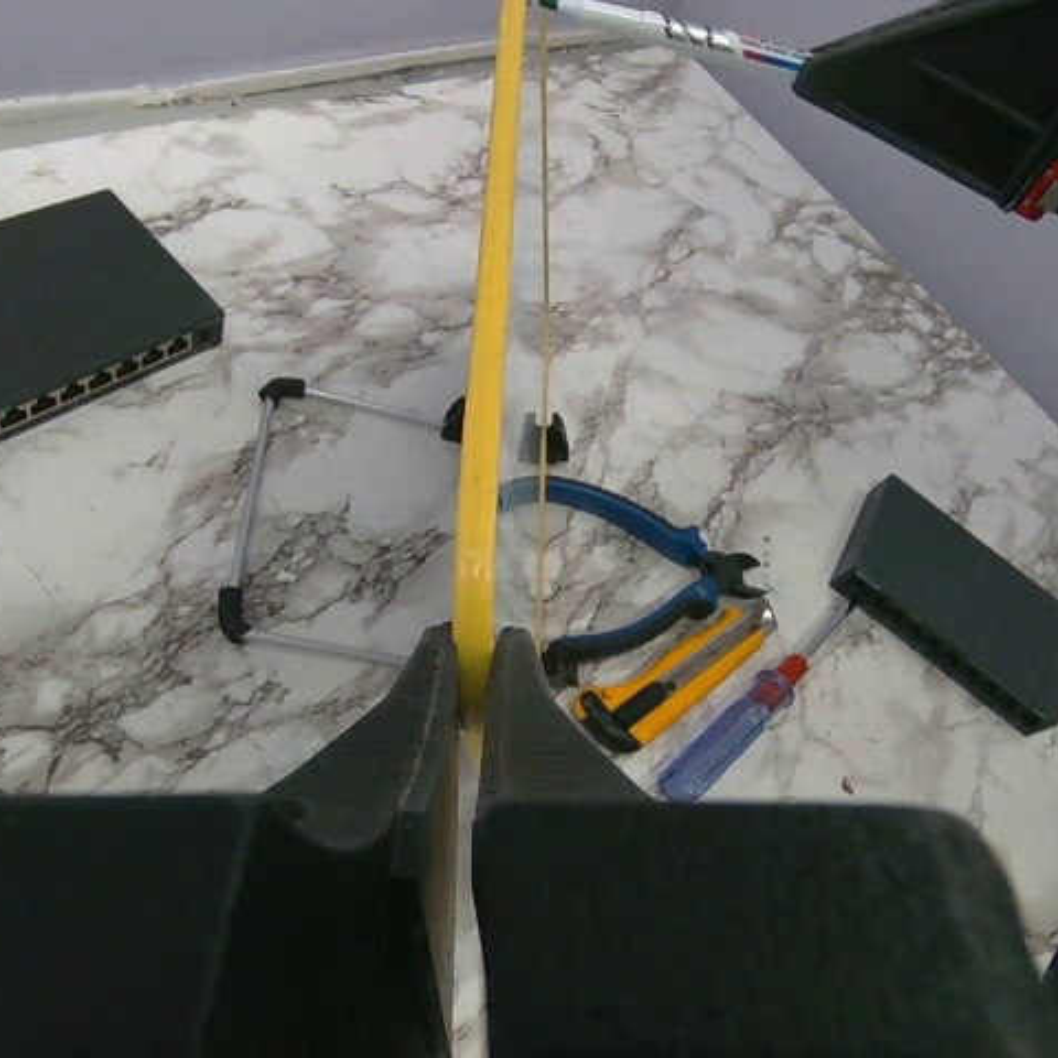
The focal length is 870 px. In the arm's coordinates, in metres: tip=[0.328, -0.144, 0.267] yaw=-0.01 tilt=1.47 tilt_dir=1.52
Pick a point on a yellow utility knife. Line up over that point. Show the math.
Yellow utility knife: pixel (624, 715)
Spot straight below the gripper: (481, 648)
Error right in the picture ~ 0.142 m
Error up in the picture ~ 0.097 m (as if seen from straight overhead; perspective puts the point's pixel below the landing spot)
Picture right, in the arm's axes = (cos(yaw), sin(yaw)) = (cos(-0.01), sin(-0.01)) = (1.000, -0.010)
Picture up, in the arm's axes = (-sin(yaw), cos(yaw)) = (0.010, 1.000)
Move = error right * picture right + error up * picture up = 0.142 * (1.000, -0.010) + 0.097 * (0.010, 1.000) = (0.143, 0.096) m
New position = tip + move = (0.328, -0.144) + (0.143, 0.096) = (0.471, -0.048) m
Distance to move = sqrt(0.143**2 + 0.096**2) = 0.172 m
Lined up before moving (within 0.02 m)? 0.172 >= 0.02, so no
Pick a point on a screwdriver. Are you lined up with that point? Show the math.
Screwdriver: pixel (721, 743)
Spot straight below the gripper: (481, 648)
Error right in the picture ~ 0.200 m
Error up in the picture ~ 0.092 m (as if seen from straight overhead; perspective puts the point's pixel below the landing spot)
Picture right, in the arm's axes = (cos(yaw), sin(yaw)) = (cos(-0.01), sin(-0.01)) = (1.000, -0.010)
Picture up, in the arm's axes = (-sin(yaw), cos(yaw)) = (0.010, 1.000)
Move = error right * picture right + error up * picture up = 0.200 * (1.000, -0.010) + 0.092 * (0.010, 1.000) = (0.201, 0.090) m
New position = tip + move = (0.328, -0.144) + (0.201, 0.090) = (0.529, -0.054) m
Distance to move = sqrt(0.201**2 + 0.090**2) = 0.220 m
Lined up (within 0.02 m)? 0.220 >= 0.02, so no
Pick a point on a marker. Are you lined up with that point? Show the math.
Marker: pixel (697, 42)
Spot straight below the gripper: (481, 648)
Error right in the picture ~ 0.069 m
Error up in the picture ~ 0.237 m
Picture right, in the arm's axes = (cos(yaw), sin(yaw)) = (cos(-0.01), sin(-0.01)) = (1.000, -0.010)
Picture up, in the arm's axes = (-sin(yaw), cos(yaw)) = (0.010, 1.000)
Move = error right * picture right + error up * picture up = 0.069 * (1.000, -0.010) + 0.237 * (0.010, 1.000) = (0.071, 0.236) m
New position = tip + move = (0.328, -0.144) + (0.071, 0.236) = (0.399, 0.092) m
Distance to move = sqrt(0.071**2 + 0.236**2) = 0.246 m
Lined up (within 0.02 m)? 0.246 >= 0.02, so no
